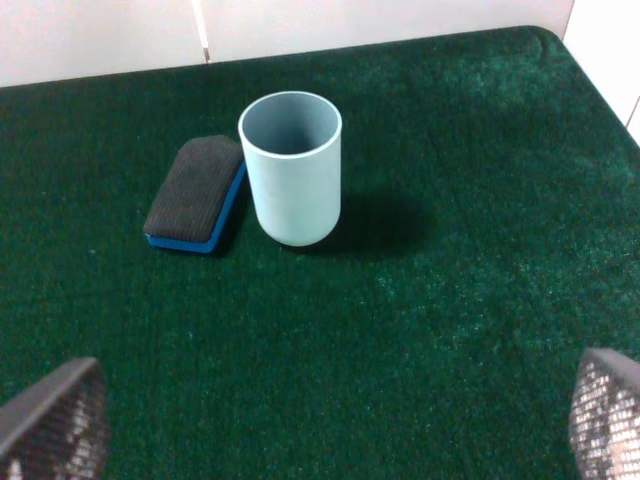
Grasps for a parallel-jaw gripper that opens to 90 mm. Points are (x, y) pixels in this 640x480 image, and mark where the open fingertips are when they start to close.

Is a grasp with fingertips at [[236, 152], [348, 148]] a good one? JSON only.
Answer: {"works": true}

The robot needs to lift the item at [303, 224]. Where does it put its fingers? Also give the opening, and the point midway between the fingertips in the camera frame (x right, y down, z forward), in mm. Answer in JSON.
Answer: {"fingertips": [[230, 157], [353, 149]], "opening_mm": 90, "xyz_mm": [-22, -63, 443]}

